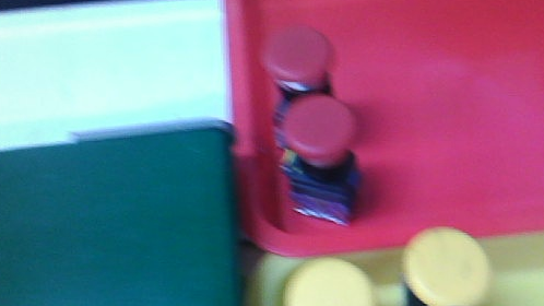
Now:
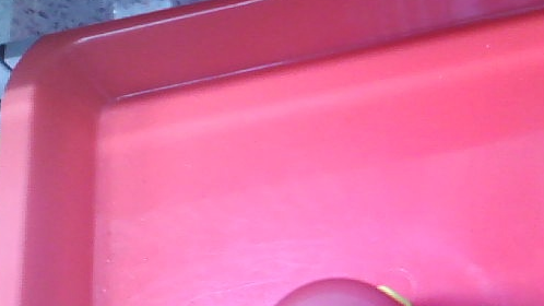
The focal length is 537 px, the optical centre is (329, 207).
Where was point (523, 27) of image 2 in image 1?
out of view
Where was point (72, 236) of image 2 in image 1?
[262, 45]
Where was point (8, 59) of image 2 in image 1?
out of view
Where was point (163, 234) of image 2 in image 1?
hidden
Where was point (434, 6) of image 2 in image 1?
out of view
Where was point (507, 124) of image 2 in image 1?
[491, 18]
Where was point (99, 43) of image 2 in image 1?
out of view
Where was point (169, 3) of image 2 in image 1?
out of view
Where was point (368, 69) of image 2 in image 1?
out of view
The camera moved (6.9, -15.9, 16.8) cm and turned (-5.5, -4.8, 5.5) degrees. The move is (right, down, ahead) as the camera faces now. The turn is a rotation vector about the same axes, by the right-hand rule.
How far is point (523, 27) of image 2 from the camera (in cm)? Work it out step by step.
Same point in image 1: out of view, so can't triangulate
Estimated depth ≈ 22.5 cm
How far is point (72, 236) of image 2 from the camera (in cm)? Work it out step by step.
Same point in image 1: (262, 45)
Lens distortion: small
Without the rotation = (262, 45) rotated by (5.5, 4.8, -5.5) degrees = (288, -6)
Shift in y = -6 − 236 = -242 px
Pixels from centre = -6 − 207 = -213 px
Depth = (focal length × move down − pixels from centre × move ahead) ÷ shift = (537 × (-15.9) − (-213) × 16.8) ÷ (-242) = (-8538.3 − (-3578.4)) ÷ (-242) = -4959.9 ÷ (-242) = 20.5 cm
